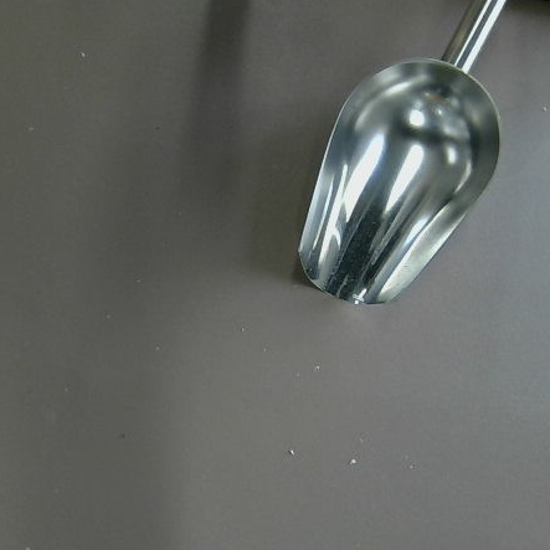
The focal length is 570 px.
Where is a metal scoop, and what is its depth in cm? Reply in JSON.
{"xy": [412, 152], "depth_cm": 34.6}
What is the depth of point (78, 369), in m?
0.36
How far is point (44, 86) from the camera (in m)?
0.36
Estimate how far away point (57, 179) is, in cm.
35.8
